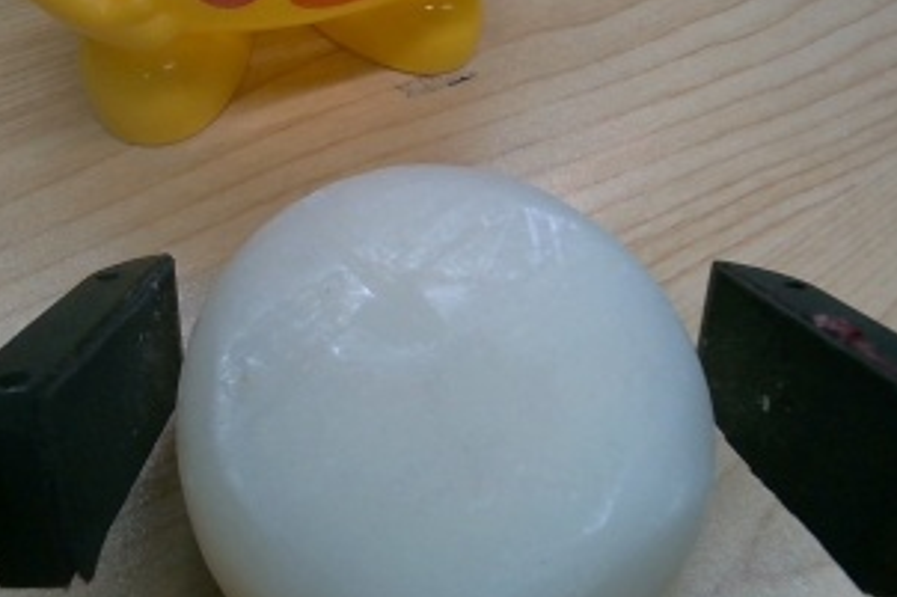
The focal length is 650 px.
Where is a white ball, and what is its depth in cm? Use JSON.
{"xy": [447, 441], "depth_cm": 6.9}
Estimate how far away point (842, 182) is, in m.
0.143
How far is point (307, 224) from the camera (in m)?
0.082
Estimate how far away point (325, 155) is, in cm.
13.2
